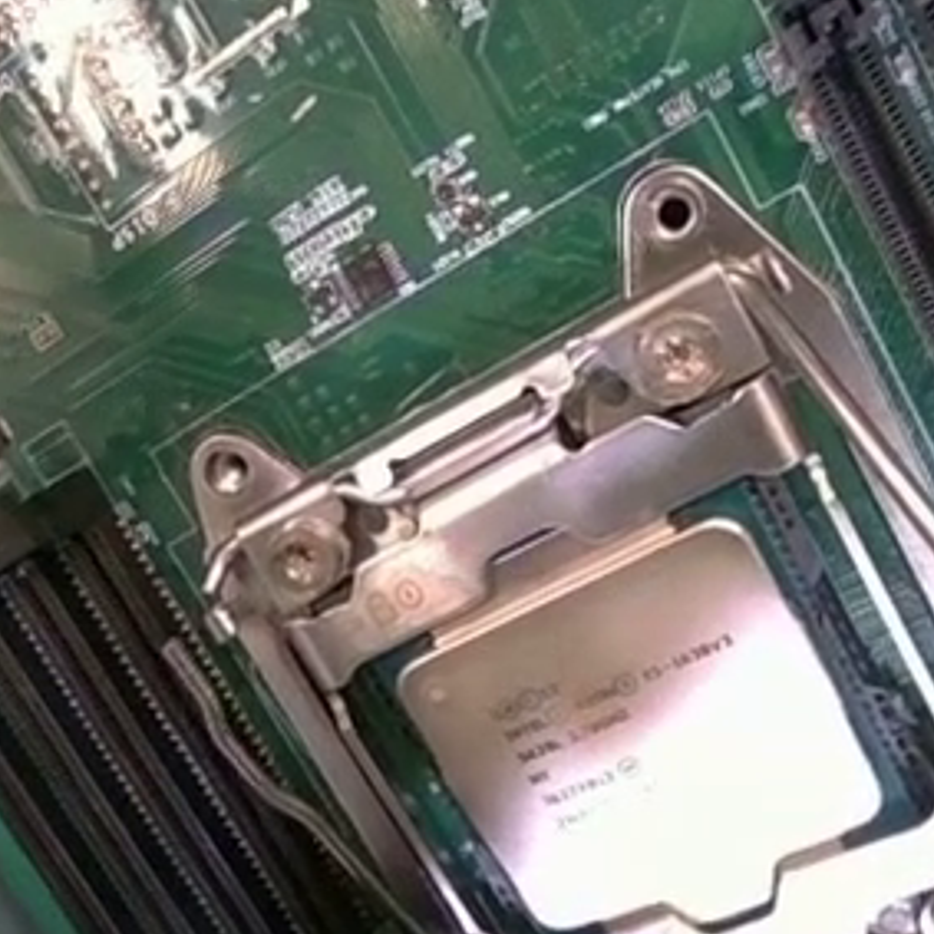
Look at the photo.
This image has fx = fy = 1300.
1. With columns numbered from the right edge, is the column shift that would bring the glossy green motherboard at (325,199) to the centre negative or positive?
negative
2. Which side edge of the image, right or left, would the cpu reach if pushed sideways along the longest route out?
left
